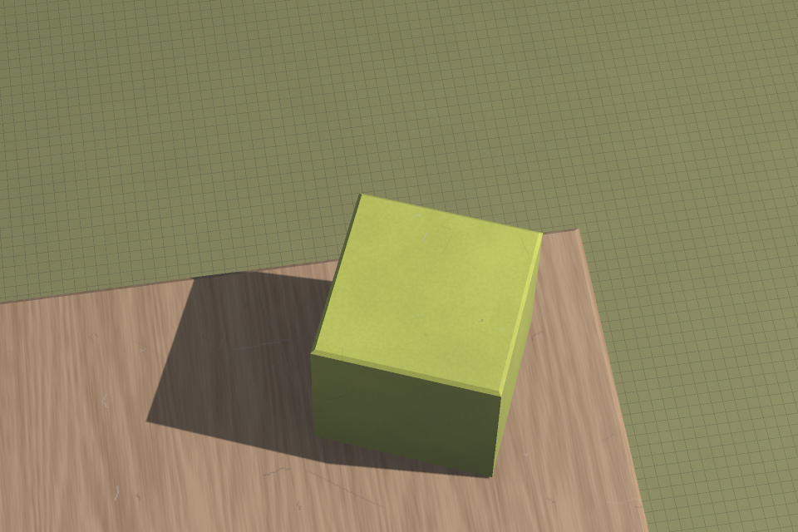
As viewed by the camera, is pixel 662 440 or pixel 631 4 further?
pixel 631 4

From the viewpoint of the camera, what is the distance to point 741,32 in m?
1.742

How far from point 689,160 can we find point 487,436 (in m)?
1.083

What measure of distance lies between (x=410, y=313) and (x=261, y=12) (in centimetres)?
115.8

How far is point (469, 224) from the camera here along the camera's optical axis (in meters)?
0.627

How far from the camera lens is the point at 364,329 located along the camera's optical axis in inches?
24.00

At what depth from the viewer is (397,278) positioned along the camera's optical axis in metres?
0.618

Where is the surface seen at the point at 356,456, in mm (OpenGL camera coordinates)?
(-12, -55, -648)

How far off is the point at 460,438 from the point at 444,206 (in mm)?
1035

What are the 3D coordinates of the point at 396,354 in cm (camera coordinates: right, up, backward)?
(-0.1, -2.4, -60.6)

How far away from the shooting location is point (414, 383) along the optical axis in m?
0.607

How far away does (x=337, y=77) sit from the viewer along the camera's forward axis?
1.716 meters

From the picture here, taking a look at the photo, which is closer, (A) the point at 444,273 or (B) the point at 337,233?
(A) the point at 444,273

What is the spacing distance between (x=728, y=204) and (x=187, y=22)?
0.435 m

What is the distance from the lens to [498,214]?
5.434 feet

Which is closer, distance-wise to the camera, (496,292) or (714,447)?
(496,292)

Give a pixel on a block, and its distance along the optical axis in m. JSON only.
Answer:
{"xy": [424, 333], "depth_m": 0.609}

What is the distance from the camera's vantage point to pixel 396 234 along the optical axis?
2.049 ft
